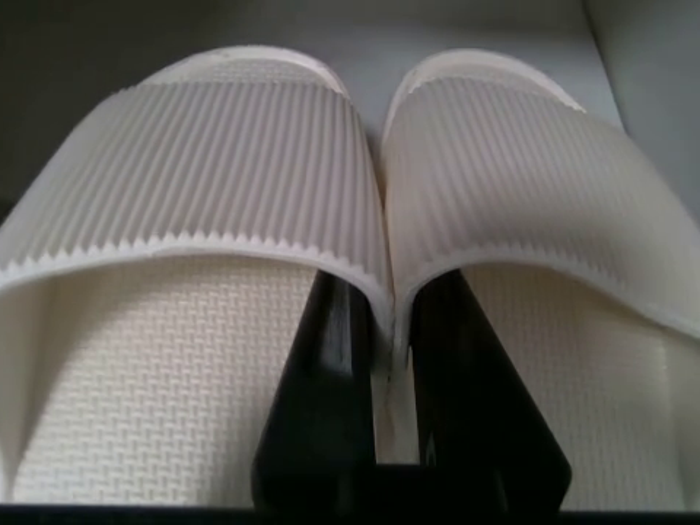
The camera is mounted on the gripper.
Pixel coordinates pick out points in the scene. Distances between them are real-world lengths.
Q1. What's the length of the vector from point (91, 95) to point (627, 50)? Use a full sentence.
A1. The direct distance between point (91, 95) and point (627, 50) works out to 11.2 in.

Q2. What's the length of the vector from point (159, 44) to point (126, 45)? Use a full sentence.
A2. The direct distance between point (159, 44) and point (126, 45) works out to 0.7 in.

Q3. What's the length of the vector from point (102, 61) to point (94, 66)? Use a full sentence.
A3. The direct distance between point (102, 61) and point (94, 66) works out to 0.2 in.

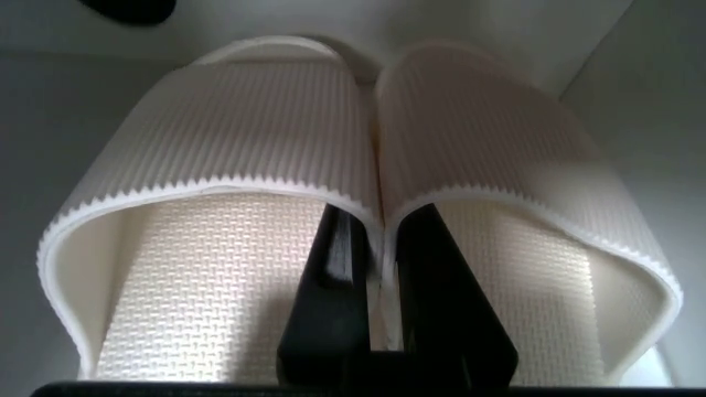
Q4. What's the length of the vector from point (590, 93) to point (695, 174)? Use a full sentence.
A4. The direct distance between point (590, 93) and point (695, 174) works out to 3.1 in.

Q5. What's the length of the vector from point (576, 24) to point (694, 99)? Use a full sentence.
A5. The direct distance between point (576, 24) and point (694, 99) works out to 2.7 in.

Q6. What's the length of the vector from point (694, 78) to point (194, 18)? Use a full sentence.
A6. The direct distance between point (694, 78) and point (194, 18) works out to 9.0 in.

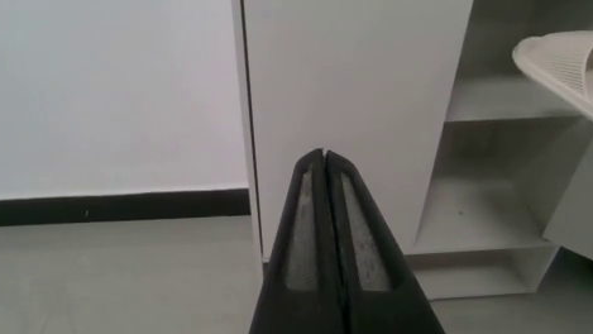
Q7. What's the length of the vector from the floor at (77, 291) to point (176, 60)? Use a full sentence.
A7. The direct distance between the floor at (77, 291) and point (176, 60) works out to 16.7 in.

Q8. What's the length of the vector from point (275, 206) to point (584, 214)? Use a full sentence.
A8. The direct distance between point (275, 206) and point (584, 214) works out to 16.4 in.

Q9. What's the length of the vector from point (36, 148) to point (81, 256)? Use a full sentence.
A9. The direct distance between point (36, 148) and point (81, 256) works out to 8.2 in.

